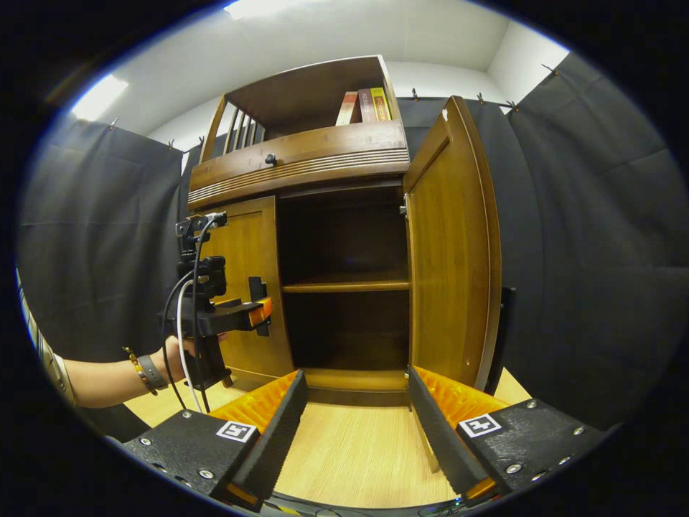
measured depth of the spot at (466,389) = 9.3 cm
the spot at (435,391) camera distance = 10.5 cm
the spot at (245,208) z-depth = 50.7 cm
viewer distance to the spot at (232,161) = 50.3 cm
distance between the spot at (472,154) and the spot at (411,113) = 114.4 cm
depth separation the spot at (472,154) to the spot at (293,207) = 48.1 cm
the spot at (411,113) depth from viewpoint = 93.6 cm
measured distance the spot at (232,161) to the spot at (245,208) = 16.1 cm
